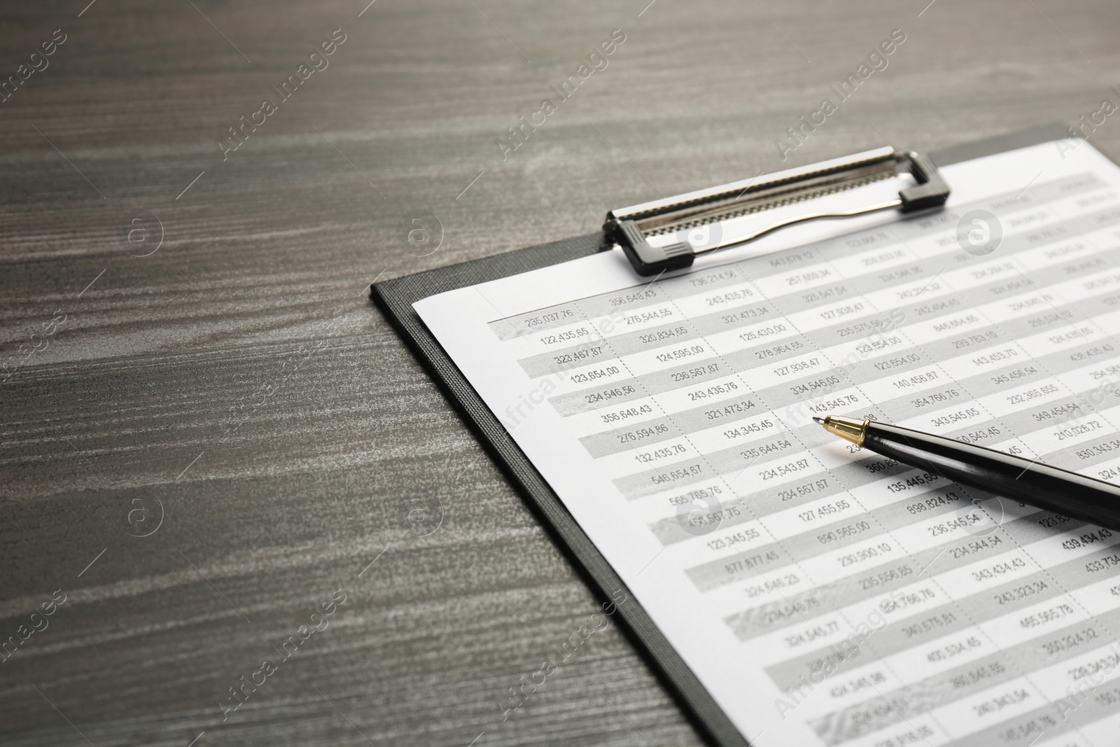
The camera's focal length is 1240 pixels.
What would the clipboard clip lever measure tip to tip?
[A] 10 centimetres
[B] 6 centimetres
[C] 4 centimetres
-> A
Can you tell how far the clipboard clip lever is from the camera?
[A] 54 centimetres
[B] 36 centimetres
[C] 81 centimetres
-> B
